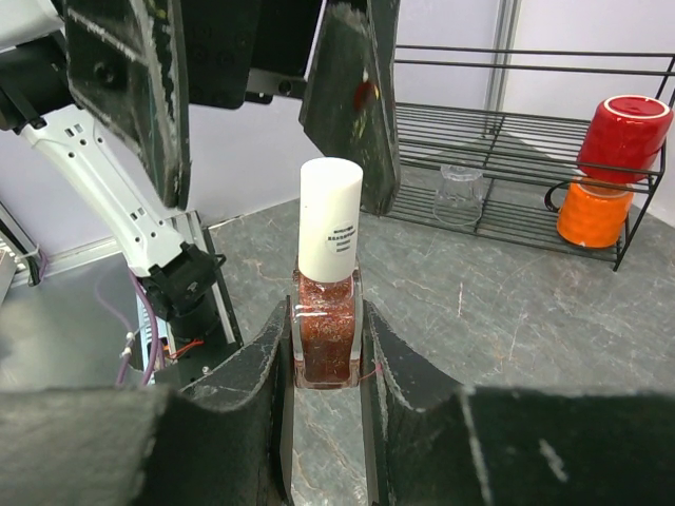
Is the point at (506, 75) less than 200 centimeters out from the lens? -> yes
